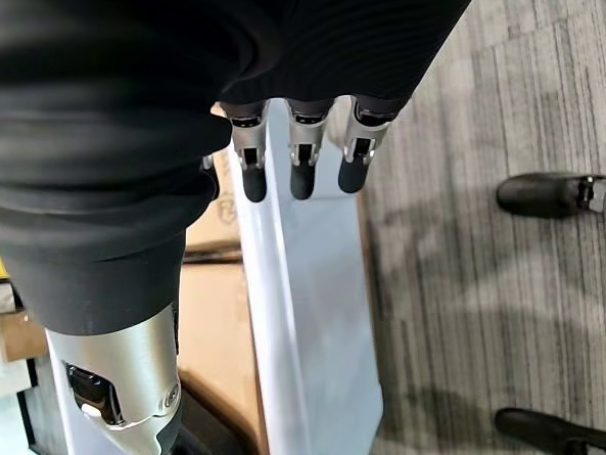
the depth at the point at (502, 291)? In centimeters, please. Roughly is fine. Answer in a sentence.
The camera is separated from the point at (502, 291) by 56 cm.
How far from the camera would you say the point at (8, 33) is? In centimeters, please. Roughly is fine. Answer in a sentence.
The range from the camera to the point at (8, 33) is 4 cm.
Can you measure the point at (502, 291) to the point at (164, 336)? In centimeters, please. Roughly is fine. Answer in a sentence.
The distance of the point at (502, 291) from the point at (164, 336) is about 62 cm.
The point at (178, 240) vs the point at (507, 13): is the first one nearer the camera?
Yes
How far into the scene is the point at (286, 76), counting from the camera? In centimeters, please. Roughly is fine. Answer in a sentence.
Relative to the camera, the point at (286, 76) sits at a depth of 8 cm.
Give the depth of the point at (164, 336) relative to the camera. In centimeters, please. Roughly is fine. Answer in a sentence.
The camera is separated from the point at (164, 336) by 8 cm.
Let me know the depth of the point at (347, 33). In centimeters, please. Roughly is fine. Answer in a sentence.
Along the camera's viewing axis, the point at (347, 33) is 7 cm out.
